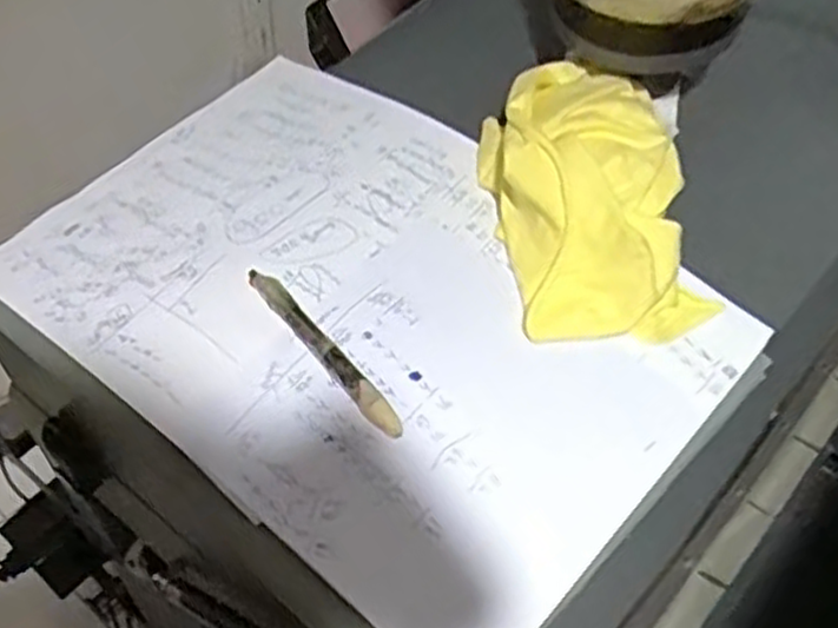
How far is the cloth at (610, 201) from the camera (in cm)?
53.7
